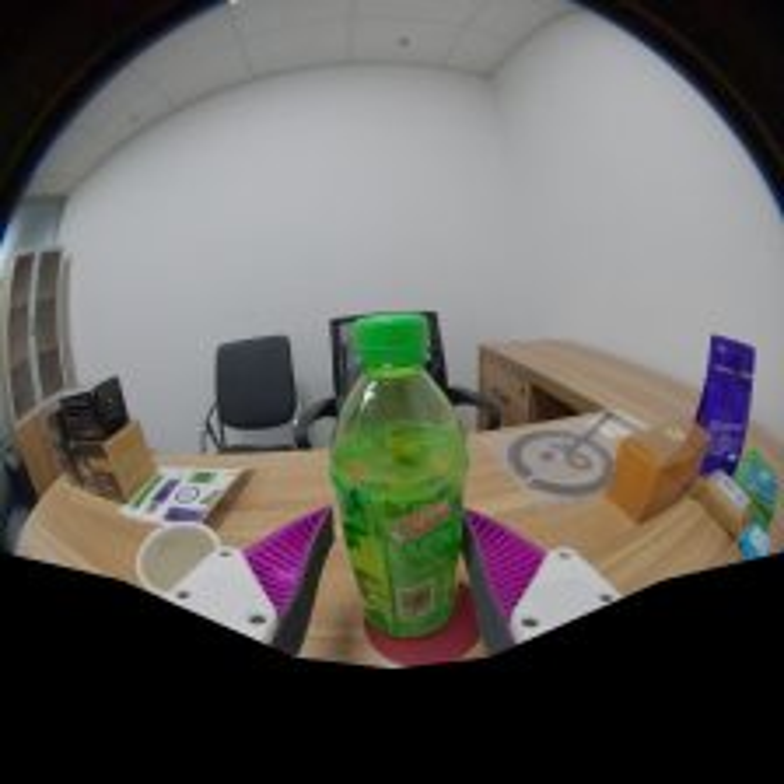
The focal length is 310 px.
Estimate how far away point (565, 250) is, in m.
1.127
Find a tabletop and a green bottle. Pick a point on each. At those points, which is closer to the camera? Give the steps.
Tabletop: at (246, 512), depth ≈ 29.8 cm
Green bottle: at (400, 491), depth ≈ 10.0 cm
Compare the depths: 10.0 < 29.8
Closer to the camera: green bottle
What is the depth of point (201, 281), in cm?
133.6
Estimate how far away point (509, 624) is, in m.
0.058
